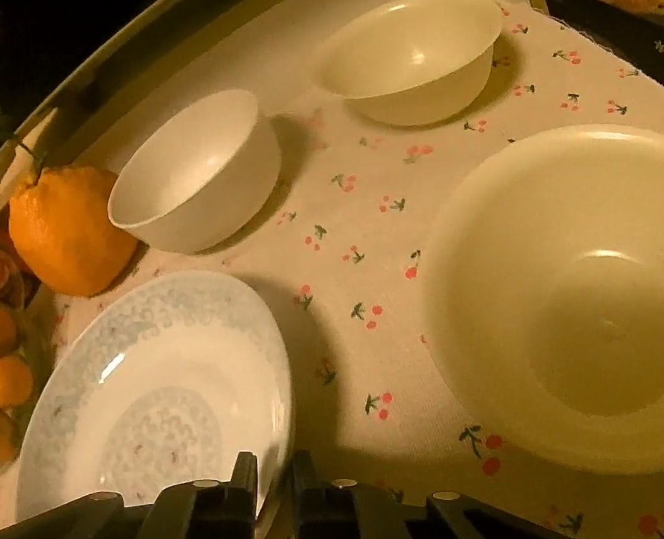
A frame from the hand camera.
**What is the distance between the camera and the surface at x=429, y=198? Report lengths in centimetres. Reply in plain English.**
The camera is 21.0 centimeters from the surface at x=429, y=198.

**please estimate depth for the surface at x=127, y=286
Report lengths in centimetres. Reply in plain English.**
Somewhere near 28.5 centimeters.

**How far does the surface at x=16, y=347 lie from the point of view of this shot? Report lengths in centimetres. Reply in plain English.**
About 26.2 centimeters.

